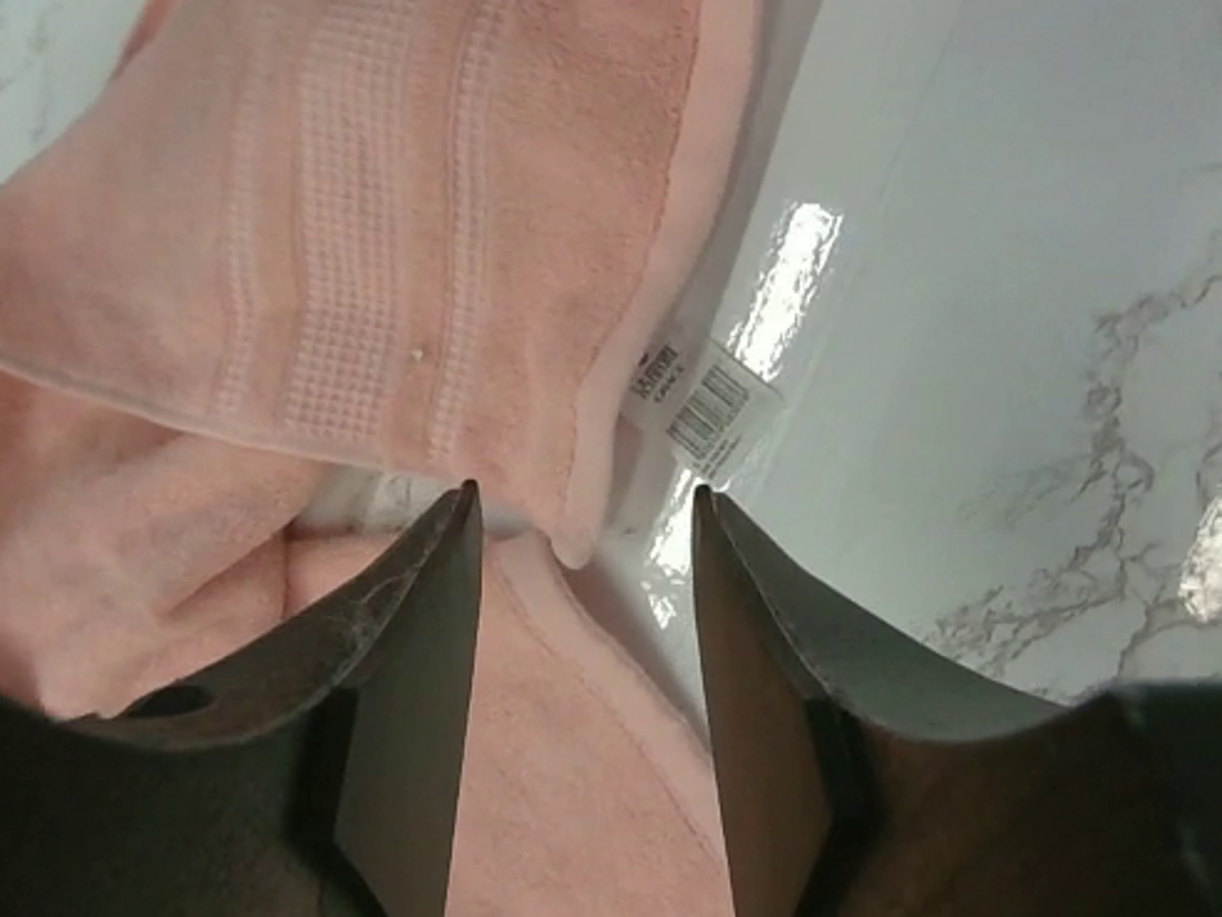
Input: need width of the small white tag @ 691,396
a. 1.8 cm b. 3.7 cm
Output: b.
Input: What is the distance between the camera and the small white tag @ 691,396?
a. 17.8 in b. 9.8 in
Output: b.
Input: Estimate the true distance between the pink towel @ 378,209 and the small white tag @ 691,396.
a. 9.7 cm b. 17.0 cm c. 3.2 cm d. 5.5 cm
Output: a.
